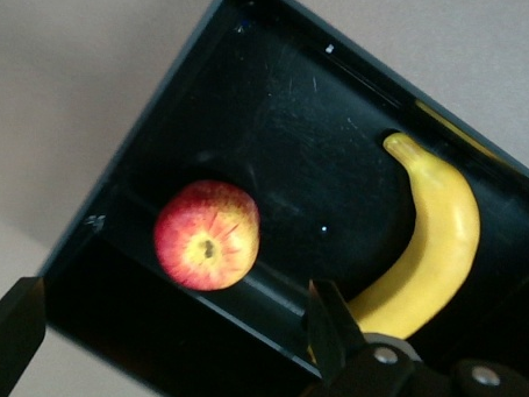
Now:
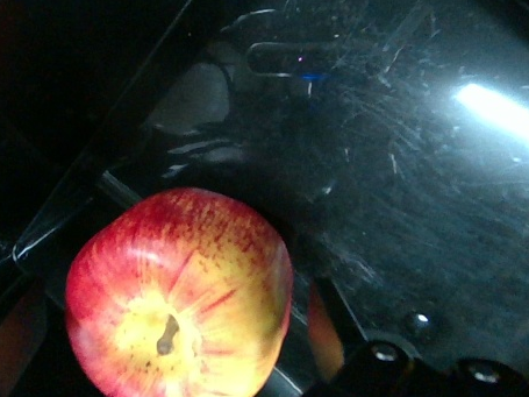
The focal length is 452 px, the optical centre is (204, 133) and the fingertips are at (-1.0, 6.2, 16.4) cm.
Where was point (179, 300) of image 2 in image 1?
[214, 232]
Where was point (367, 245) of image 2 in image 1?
[294, 196]
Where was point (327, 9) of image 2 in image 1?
[263, 82]
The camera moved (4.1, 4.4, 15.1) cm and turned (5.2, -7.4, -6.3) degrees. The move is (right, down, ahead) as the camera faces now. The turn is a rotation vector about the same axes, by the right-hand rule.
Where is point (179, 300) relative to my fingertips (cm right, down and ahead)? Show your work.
Match in image 1: (214, 232)
Lens distortion: small
With the camera's turn undone = (214, 232) rotated by (-5.2, 7.4, 6.3) degrees = (260, 281)
Shift in x = 260 - 179 = 81 px
Pixels from centre = 260 - 204 = 56 px
Depth = (focal length × move right - pixels from centre × move ahead) / shift = (452 × 4.1 - 56 × 15.1) / 81 = (1853.2 - 845.6) / 81 = 1007.6 / 81 = 12.4 cm
Right of the camera = (x - centre x) × depth / focal length = (179 - 204) × 12.4 / 452 = -0.7 cm
Down from the camera = (y - centre y) × depth / focal length = (300 - 133) × 12.4 / 452 = 4.6 cm
Offset = (right, down, depth) - fingertips = (-0.7, 4.6, 12.4) - (-1.0, 6.2, 16.4) = (0.3, -1.6, -4.0) cm
Is that point where the fingertips would close? no
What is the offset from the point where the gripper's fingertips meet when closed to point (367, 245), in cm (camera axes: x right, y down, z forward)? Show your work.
Match in image 1: (294, 196)
Lens distortion: small, but there's too little parallax to triangulate reliably
Depth ≈ 17.4 cm
Right of the camera = (x - centre x) × depth / focal length = (367 - 204) × 17.4 / 452 = 6.3 cm
Down from the camera = (y - centre y) × depth / focal length = (245 - 133) × 17.4 / 452 = 4.3 cm
Offset = (right, down, depth) - fingertips = (6.3, 4.3, 17.4) - (-1.0, 6.2, 16.4) = (7.3, -1.9, 1.0) cm
Is that point where the fingertips would close? no
